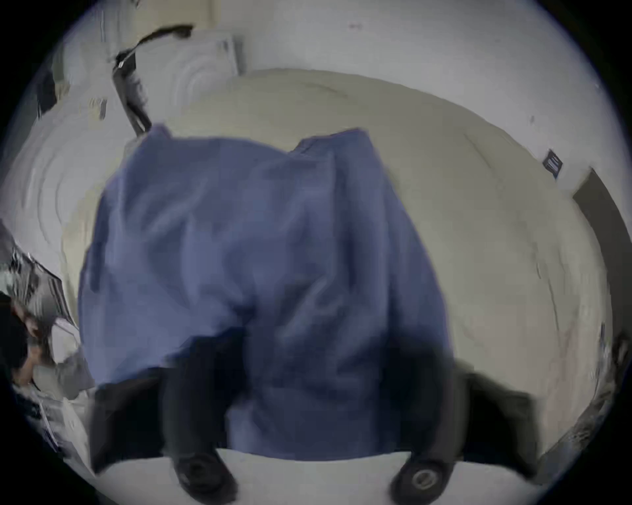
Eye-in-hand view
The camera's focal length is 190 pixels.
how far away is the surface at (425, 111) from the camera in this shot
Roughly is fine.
19 centimeters
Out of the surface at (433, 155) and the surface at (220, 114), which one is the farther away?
the surface at (220, 114)
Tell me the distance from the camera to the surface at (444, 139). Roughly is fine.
14 centimeters
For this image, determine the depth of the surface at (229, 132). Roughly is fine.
17 centimeters
